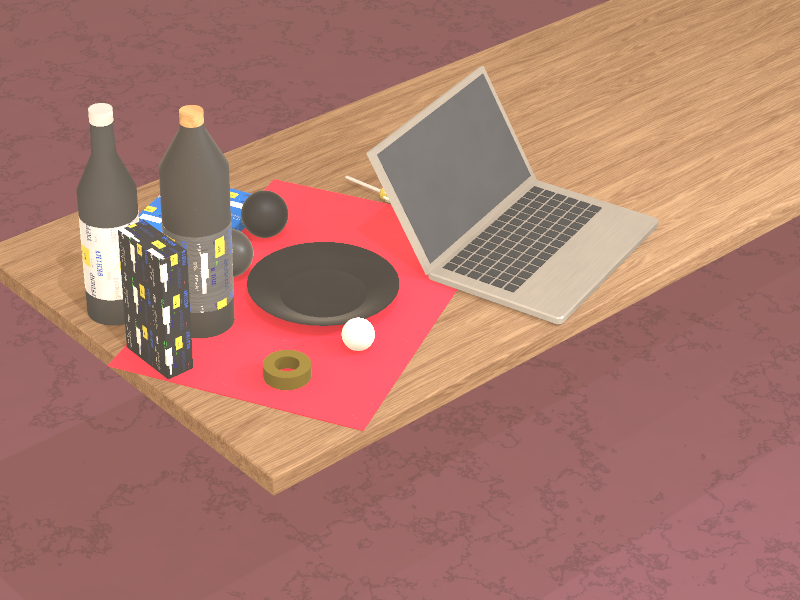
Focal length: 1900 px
Input: When you look at this picture and think about how far things are from the camera, which would you say is nearer, the box at x=156, y=298 or the point at x=624, y=112? Answer in JSON.
Output: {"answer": "box at x=156, y=298"}
Input: Depth to the ball at x=264, y=214, please. Use m. Answer in JSON.
Output: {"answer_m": 2.63}
Input: The bottle at x=200, y=220 vs the point at x=555, y=542, which is nearer the lens? Answer in JSON.
Output: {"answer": "bottle at x=200, y=220"}
Input: How far into the scene is the point at x=244, y=192, counting from the camera, in m? Answer in JSON.
Output: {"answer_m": 2.74}
